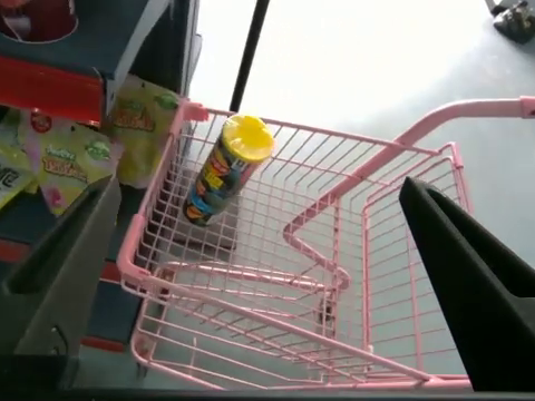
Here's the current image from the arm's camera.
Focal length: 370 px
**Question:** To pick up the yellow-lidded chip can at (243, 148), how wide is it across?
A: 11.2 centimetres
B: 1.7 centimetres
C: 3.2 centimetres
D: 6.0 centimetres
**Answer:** D

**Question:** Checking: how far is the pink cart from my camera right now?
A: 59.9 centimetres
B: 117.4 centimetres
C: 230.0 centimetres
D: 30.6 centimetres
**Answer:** B

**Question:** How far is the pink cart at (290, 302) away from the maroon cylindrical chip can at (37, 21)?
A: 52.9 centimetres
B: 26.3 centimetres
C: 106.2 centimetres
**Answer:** C

